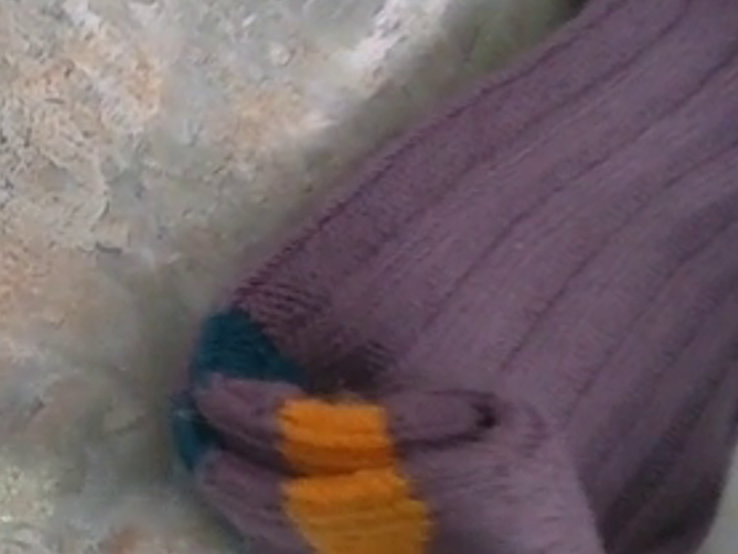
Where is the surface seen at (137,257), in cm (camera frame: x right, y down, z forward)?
(-2.4, -0.2, 10.6)

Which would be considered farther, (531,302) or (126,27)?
(531,302)

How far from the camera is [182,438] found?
10.9cm

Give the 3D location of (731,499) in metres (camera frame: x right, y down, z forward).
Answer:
(0.065, 0.040, 0.191)

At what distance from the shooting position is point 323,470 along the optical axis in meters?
0.106

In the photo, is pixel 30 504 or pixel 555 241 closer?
pixel 30 504

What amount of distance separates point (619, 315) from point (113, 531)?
0.073 metres

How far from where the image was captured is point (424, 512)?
105 millimetres

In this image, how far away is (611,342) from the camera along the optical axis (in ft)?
0.465

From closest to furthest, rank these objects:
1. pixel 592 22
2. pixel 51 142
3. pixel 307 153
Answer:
1. pixel 51 142
2. pixel 307 153
3. pixel 592 22

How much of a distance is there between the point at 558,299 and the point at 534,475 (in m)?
0.033

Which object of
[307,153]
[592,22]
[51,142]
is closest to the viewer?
[51,142]

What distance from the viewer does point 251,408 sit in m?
0.105

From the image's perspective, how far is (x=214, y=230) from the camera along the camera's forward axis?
4.42 inches

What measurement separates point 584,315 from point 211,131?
5.6 centimetres

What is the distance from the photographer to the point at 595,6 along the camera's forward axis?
0.141m

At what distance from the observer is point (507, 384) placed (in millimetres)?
130

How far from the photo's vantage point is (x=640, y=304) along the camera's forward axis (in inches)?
5.68

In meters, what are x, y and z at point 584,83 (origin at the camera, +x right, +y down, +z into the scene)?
(0.028, -0.025, 0.139)

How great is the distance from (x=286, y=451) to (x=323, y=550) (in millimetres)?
11

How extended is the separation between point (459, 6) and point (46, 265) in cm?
6.3

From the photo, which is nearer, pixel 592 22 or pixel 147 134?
pixel 147 134

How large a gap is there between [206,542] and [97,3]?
0.059 meters
